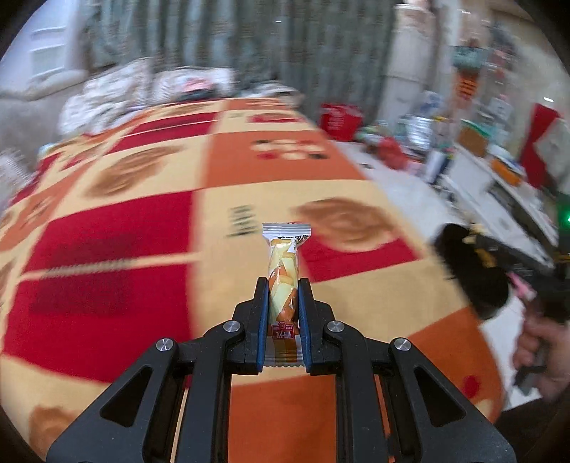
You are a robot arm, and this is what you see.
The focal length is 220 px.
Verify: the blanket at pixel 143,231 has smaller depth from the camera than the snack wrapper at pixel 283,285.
no

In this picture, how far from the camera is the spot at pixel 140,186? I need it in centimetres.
30.6 cm

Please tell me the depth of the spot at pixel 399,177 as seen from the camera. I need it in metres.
1.586 m

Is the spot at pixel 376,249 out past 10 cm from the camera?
yes

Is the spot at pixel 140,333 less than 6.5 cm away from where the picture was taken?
no

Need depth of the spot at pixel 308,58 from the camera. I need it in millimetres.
1569 mm

